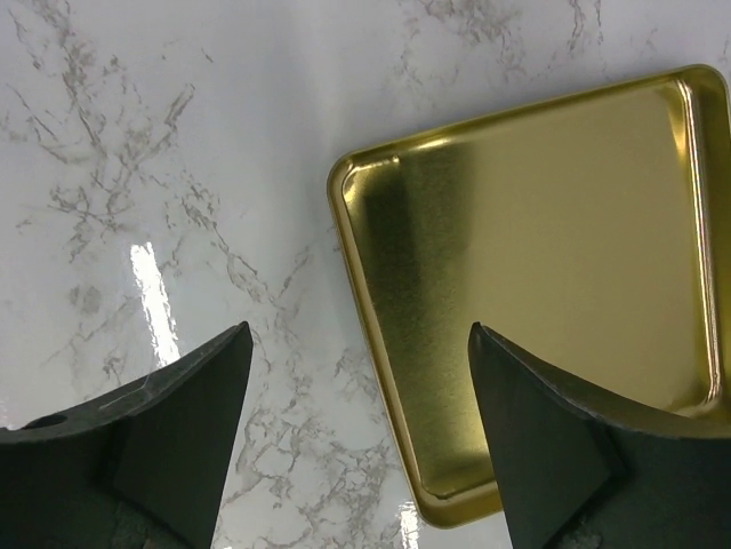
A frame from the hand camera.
Along the line the hand is pointing, how far ahead of the fingertips does the gold tray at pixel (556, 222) lie? In inches, please. Answer in JSON. Answer: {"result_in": 2.7}
does the gripper's pointing line pass within 2 inches of the gold tray
Answer in JSON. Answer: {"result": false}
